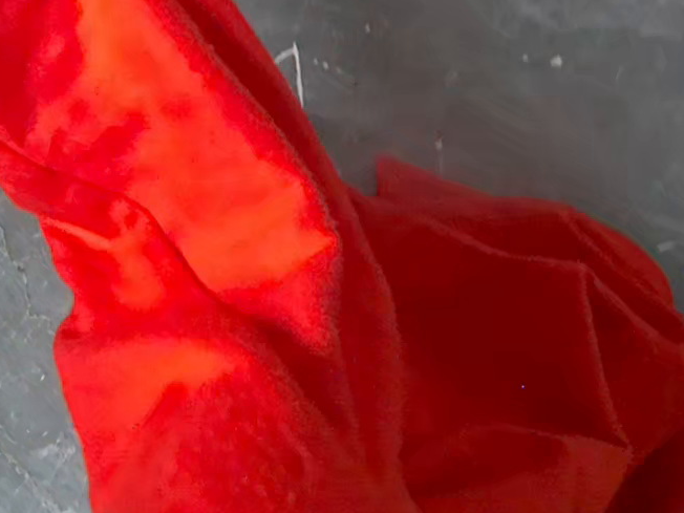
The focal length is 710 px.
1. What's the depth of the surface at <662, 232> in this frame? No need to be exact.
338 mm.
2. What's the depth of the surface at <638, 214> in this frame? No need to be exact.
344 mm.
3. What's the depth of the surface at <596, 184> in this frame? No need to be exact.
354 mm.
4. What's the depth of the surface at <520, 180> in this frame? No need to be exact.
362 mm.
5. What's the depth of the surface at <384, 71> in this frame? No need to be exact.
408 mm.
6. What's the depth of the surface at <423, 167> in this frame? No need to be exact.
377 mm.
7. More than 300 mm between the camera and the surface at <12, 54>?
no
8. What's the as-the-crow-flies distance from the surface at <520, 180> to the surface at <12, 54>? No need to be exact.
I'd say 269 mm.
